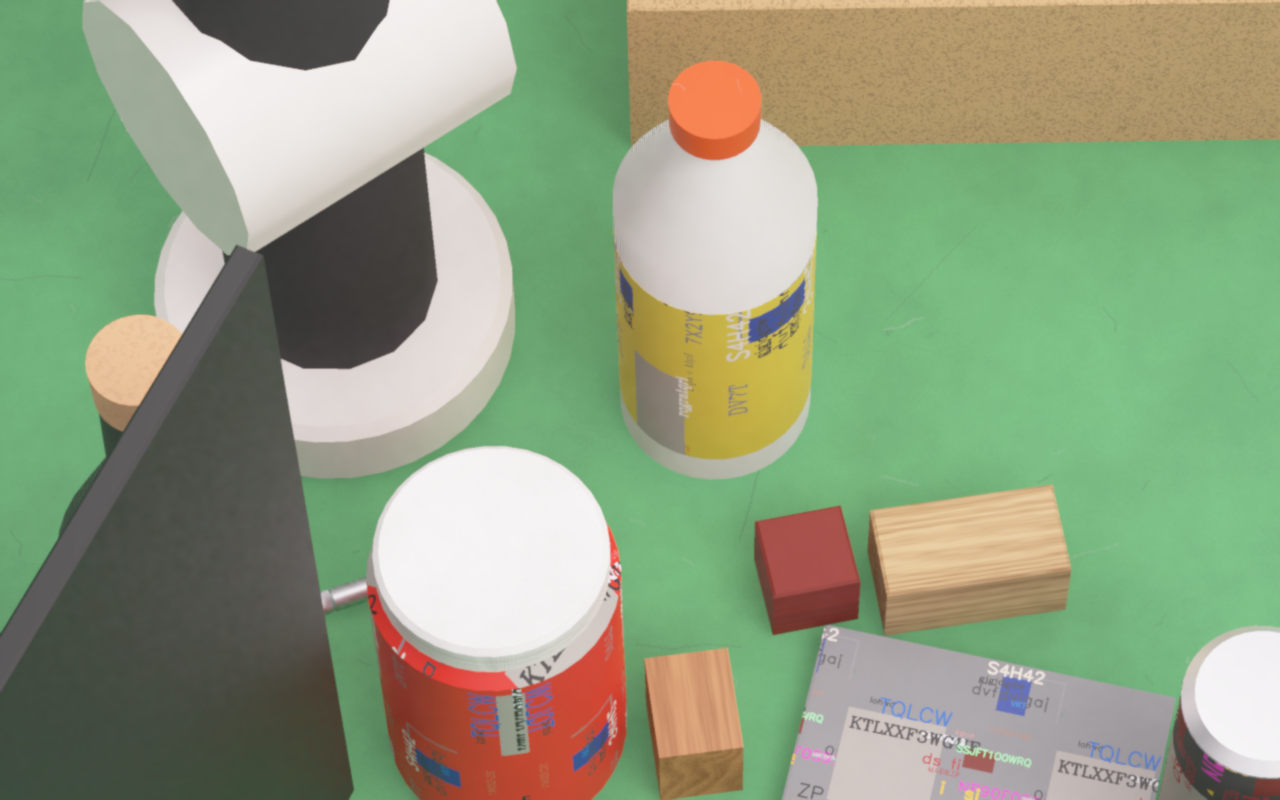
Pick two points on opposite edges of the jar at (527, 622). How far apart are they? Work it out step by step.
True size ≈ 8.1 cm
Opposite edges: (373, 629), (622, 619)
Size in the image = √((622 − 373)² + (629 − 619)²) = 249 px
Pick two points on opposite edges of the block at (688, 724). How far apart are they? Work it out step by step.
True size ≈ 3.0 cm
Opposite edges: (650, 730), (738, 717)
Size in the image = √((738 − 650)² + (730 − 717)²) = 89 px
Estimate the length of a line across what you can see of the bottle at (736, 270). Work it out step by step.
True size ≈ 6.7 cm
Opposite edges: (615, 270), (814, 270)
Size in the image = 814 − 615 = 199 px
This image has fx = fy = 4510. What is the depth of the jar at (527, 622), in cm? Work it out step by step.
Distance = focal length × true size / size in the image = 4510 × 8.1 / 249 = 146.7 cm
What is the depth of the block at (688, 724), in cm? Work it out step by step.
Distance = focal length × true size / size in the image = 4510 × 3.0 / 89 = 152.0 cm
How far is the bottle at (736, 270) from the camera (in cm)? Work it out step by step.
Distance = focal length × true size / size in the image = 4510 × 6.7 / 199 = 151.8 cm
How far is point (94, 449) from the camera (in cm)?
162.3
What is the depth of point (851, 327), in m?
1.643
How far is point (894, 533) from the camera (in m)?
1.564
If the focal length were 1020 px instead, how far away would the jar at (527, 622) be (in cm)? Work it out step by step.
Distance = focal length × true size / size in the image = 1020 × 8.1 / 249 = 33.2 cm
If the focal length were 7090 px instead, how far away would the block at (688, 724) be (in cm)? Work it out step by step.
Distance = focal length × true size / size in the image = 7090 × 3.0 / 89 = 239.0 cm
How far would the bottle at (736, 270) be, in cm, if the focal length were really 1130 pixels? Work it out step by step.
Distance = focal length × true size / size in the image = 1130 × 6.7 / 199 = 38.0 cm
